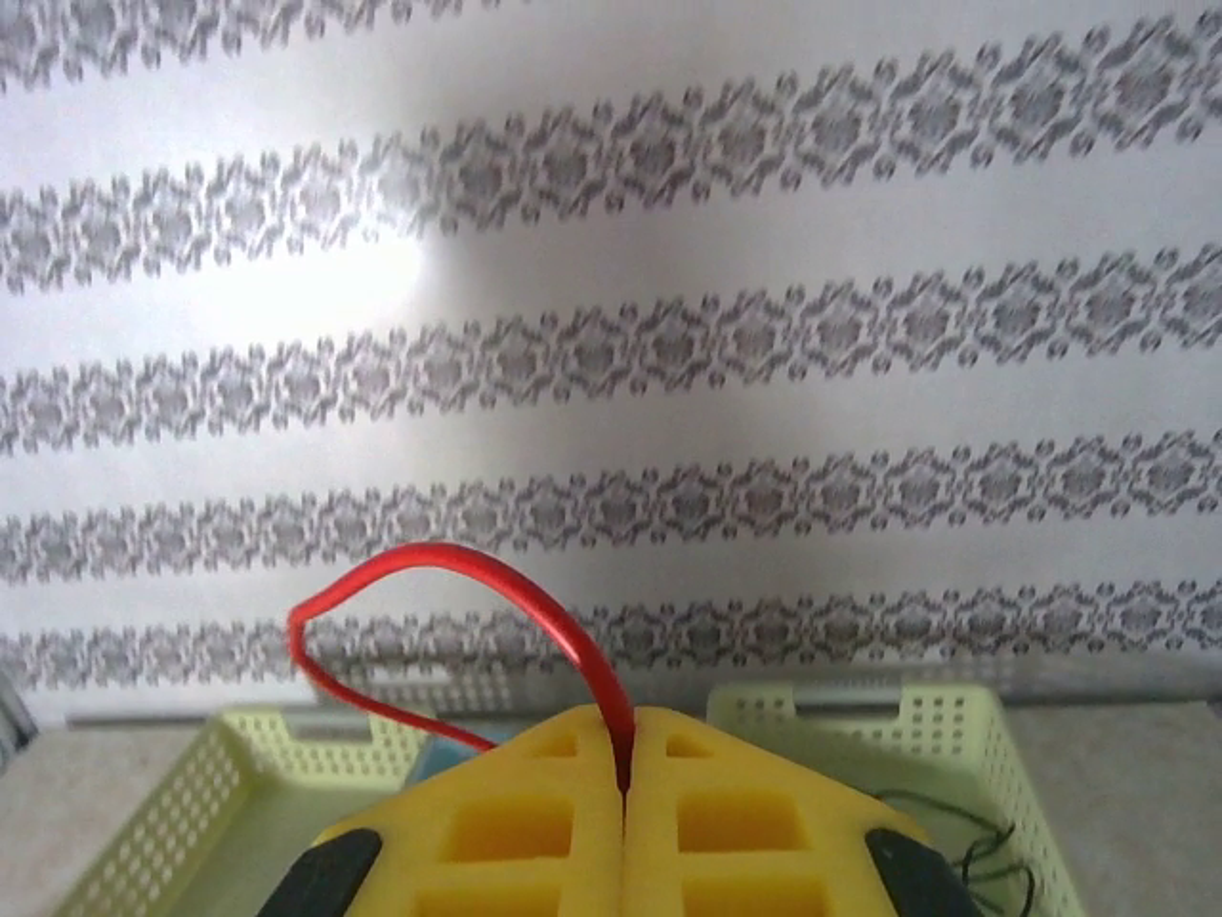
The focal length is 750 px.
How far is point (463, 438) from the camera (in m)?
0.610
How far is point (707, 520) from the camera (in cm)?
61.9
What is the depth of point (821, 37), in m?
0.457
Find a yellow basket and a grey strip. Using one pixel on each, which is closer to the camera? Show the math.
Yellow basket: pixel (930, 740), depth ≈ 57.4 cm
Grey strip: pixel (739, 138), depth ≈ 48.8 cm
Comparison: 48.8 < 57.4
Closer to the camera: grey strip
